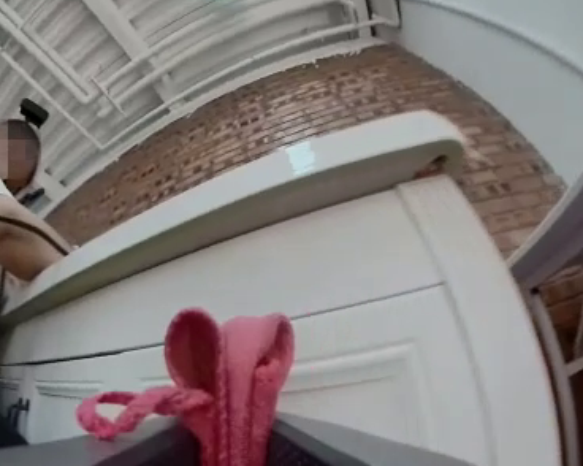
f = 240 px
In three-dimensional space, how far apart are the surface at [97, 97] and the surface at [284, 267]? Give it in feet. 7.9 feet.
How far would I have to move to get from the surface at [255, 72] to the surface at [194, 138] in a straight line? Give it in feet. 2.7 feet.
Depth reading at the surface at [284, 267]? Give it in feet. 0.6 feet.
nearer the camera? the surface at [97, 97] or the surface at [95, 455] The surface at [95, 455].
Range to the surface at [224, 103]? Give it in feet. 5.4 feet.
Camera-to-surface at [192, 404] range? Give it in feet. 0.2 feet.
